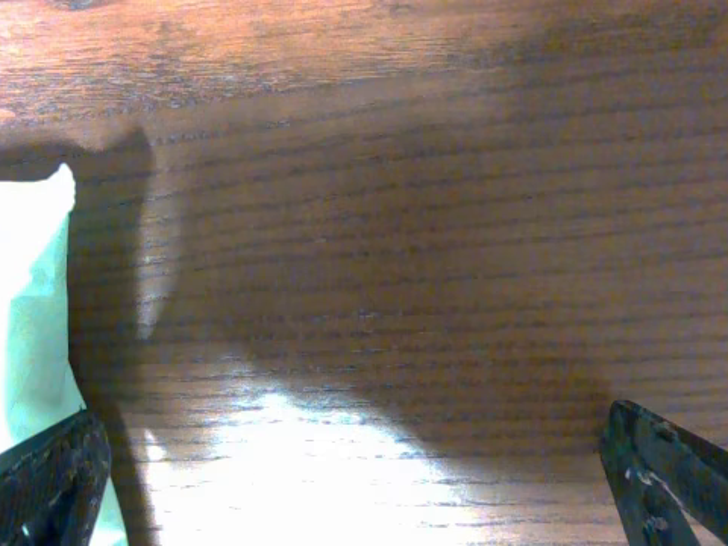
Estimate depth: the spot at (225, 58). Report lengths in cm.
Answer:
Depth: 9.6 cm.
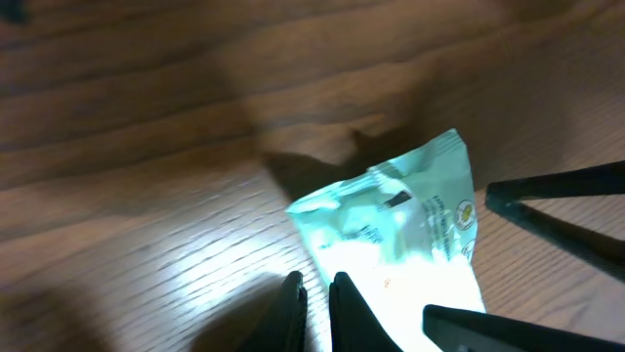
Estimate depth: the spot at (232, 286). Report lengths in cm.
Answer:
Depth: 13.9 cm.
